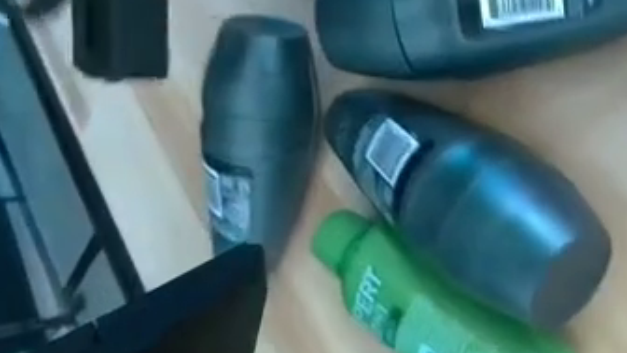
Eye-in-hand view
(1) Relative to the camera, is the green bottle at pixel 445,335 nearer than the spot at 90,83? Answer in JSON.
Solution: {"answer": true}
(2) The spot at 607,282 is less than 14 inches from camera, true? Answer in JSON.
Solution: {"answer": true}
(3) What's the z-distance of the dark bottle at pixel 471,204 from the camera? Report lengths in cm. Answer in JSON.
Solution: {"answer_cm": 15.8}
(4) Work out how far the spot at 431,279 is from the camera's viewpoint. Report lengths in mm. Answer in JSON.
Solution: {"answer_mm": 187}
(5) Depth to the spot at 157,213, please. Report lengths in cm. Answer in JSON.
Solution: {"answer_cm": 33.7}
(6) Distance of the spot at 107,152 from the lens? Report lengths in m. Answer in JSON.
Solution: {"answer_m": 0.372}
